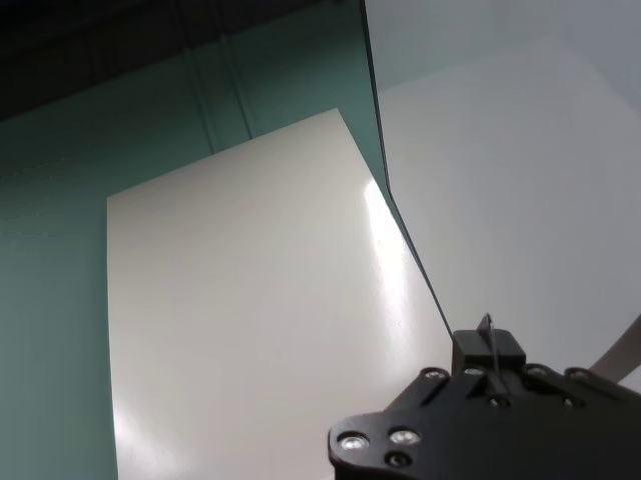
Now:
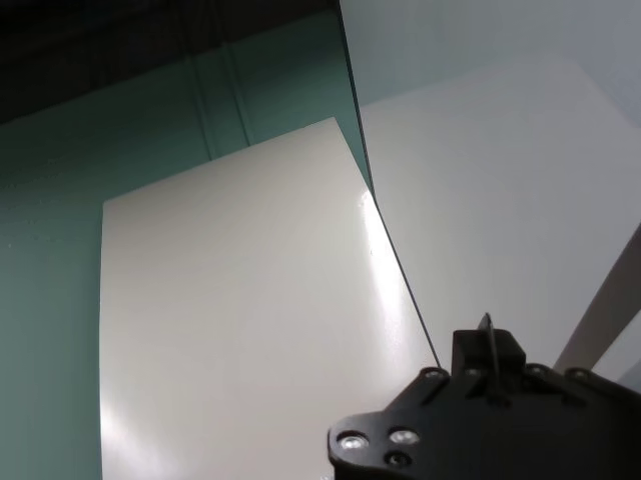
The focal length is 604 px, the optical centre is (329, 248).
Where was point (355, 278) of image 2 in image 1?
[364, 269]
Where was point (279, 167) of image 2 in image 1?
[284, 160]
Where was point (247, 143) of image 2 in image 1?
[250, 136]
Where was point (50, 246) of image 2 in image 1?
[54, 244]
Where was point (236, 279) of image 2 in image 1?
[244, 273]
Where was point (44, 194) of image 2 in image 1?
[46, 191]
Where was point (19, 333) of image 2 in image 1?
[26, 332]
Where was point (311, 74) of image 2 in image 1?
[312, 65]
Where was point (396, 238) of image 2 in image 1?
[412, 228]
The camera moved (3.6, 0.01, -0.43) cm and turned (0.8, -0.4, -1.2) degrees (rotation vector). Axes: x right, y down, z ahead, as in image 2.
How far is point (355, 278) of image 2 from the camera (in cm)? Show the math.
In image 1: (364, 269)
Lens distortion: small
Without the rotation = (364, 269) rotated by (-0.8, 0.4, 1.2) degrees = (368, 278)
Shift in x = 368 − 355 = 13 px
Pixels from centre = 368 − 329 = 39 px
Depth = (focal length × move right − pixels from centre × move ahead) / shift = (604 × 3.6 − 39 × (-0.43)) / 13 = (2174.4 − (-16.77)) / 13 = 2191.17 / 13 = 168.6 cm
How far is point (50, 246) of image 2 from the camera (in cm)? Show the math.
In image 1: (54, 244)
Lens distortion: small
Without the rotation = (54, 244) rotated by (-0.8, 0.4, 1.2) degrees = (59, 247)
Shift in x = 59 − 50 = 9 px, too small to triangulate
Estimated depth ≈ 227.4 cm
